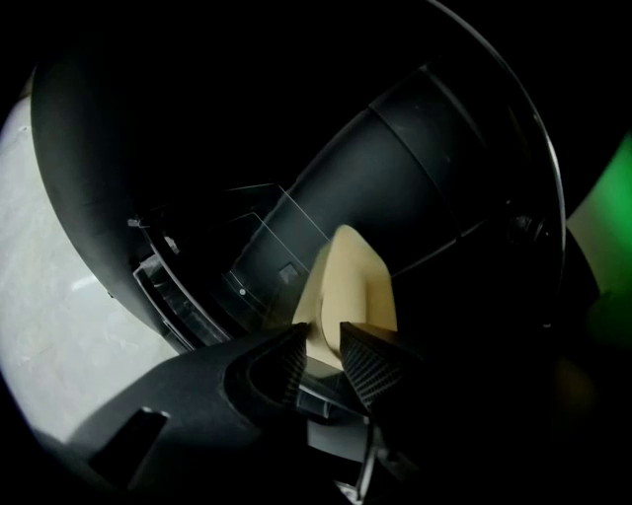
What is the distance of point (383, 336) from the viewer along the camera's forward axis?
0.228ft
